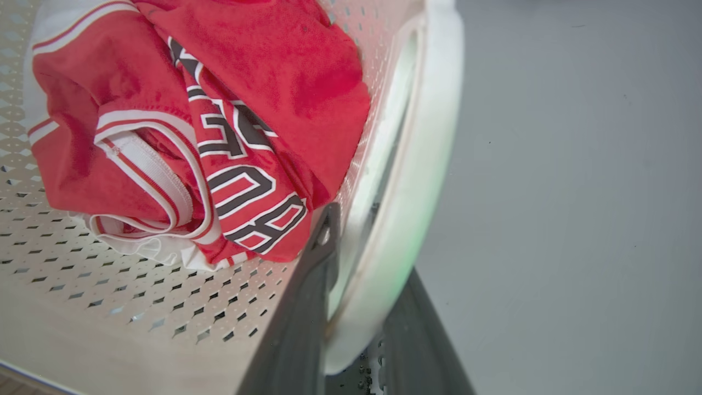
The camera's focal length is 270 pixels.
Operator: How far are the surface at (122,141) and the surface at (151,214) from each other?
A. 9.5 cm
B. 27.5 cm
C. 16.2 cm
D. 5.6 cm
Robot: D. 5.6 cm
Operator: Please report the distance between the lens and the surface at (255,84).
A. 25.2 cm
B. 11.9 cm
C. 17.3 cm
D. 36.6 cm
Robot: C. 17.3 cm
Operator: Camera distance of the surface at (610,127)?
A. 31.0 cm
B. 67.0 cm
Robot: A. 31.0 cm
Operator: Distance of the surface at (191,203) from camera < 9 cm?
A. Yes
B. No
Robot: B. No
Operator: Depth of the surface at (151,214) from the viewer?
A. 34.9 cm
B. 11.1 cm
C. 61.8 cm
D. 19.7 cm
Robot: D. 19.7 cm
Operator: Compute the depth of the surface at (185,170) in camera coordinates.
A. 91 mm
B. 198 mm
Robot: B. 198 mm
